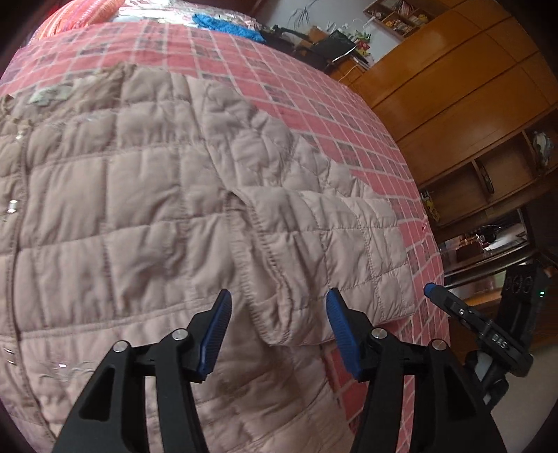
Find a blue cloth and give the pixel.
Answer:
(227, 27)

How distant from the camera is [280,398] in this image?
117 mm

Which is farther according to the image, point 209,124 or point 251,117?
point 251,117

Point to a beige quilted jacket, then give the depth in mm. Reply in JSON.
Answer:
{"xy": [132, 208], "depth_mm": 110}

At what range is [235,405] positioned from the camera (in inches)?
3.97

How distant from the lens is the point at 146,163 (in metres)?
0.12

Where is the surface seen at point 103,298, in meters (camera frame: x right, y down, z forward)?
(-0.097, 0.034, 0.085)

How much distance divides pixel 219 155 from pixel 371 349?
16.2 centimetres

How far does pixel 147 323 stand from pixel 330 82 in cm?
57.7

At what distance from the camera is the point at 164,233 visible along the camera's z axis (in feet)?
0.39

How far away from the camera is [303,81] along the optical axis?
1.071 feet

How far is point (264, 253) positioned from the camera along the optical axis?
0.15 m

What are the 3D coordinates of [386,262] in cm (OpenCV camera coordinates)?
(11.7, 2.8, 21.0)

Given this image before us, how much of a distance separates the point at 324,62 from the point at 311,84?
5.684 feet

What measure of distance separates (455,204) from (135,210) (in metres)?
1.75

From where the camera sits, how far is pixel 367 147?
35.8cm

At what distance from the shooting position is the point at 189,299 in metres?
0.11

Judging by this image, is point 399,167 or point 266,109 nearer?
point 266,109

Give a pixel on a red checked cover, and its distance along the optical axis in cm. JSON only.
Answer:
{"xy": [314, 104], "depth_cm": 30.5}

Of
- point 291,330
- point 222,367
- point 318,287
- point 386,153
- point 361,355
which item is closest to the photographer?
point 361,355
